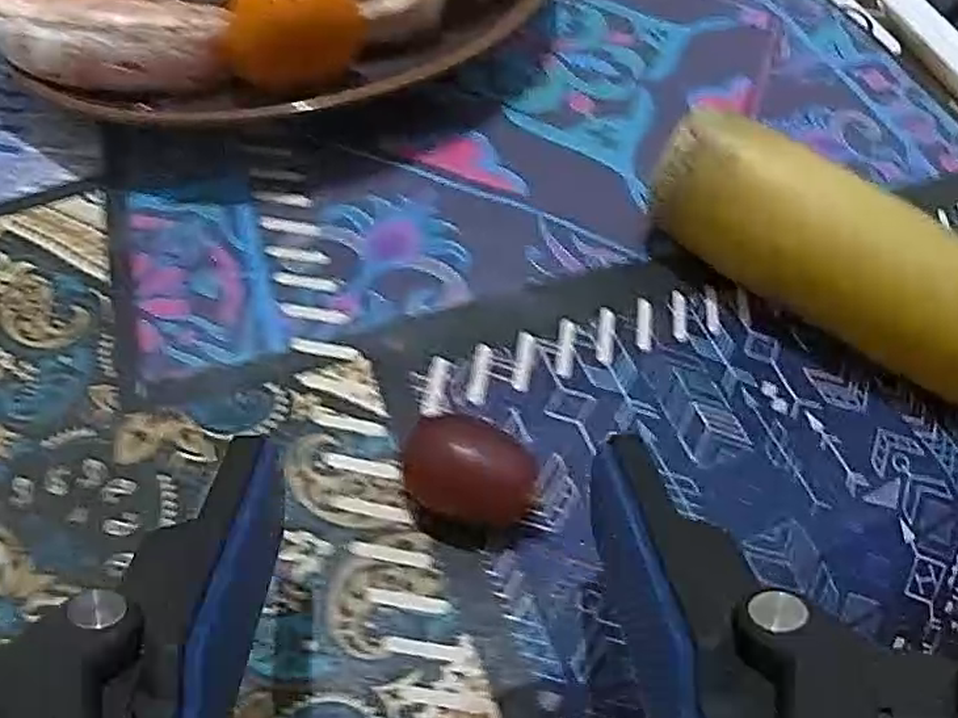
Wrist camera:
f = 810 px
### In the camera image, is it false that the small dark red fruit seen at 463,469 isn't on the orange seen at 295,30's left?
no

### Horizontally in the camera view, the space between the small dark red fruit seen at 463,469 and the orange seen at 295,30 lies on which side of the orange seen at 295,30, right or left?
right

